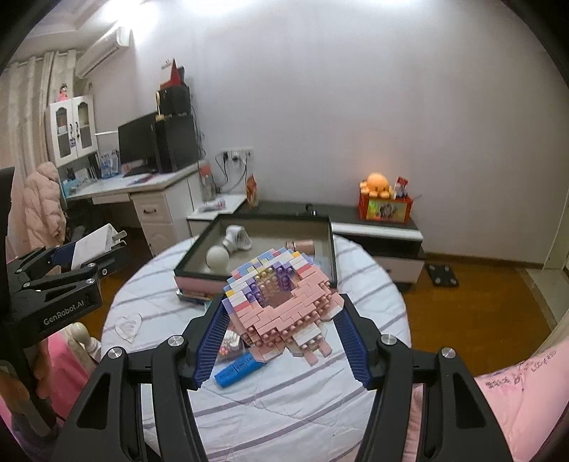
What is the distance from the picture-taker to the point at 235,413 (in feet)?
0.657

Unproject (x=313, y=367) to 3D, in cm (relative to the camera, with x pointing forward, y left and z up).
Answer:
(25.5, -4.4, -16.3)

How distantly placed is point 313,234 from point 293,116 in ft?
3.451

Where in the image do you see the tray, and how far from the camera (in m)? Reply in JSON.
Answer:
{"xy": [199, 256], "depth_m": 0.442}

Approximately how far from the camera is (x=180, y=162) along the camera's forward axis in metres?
1.247

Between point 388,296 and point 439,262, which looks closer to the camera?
point 388,296

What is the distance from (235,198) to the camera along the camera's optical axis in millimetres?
1530

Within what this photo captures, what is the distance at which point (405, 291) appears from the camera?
1.265 metres

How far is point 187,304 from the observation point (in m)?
0.357

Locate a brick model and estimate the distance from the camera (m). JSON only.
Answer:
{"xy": [281, 309], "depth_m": 0.093}

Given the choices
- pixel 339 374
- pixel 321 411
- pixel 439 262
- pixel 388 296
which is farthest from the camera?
pixel 439 262

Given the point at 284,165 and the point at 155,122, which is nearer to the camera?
the point at 155,122

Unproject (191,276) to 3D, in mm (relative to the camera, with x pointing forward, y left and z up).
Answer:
(349, 150, -55)

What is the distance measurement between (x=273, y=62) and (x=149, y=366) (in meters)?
1.546

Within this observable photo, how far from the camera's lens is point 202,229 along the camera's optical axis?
1.354 metres

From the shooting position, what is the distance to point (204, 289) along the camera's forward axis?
35.9cm

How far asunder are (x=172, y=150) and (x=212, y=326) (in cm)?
139.4

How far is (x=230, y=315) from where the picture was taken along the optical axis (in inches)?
3.79

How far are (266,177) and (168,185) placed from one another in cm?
66.9
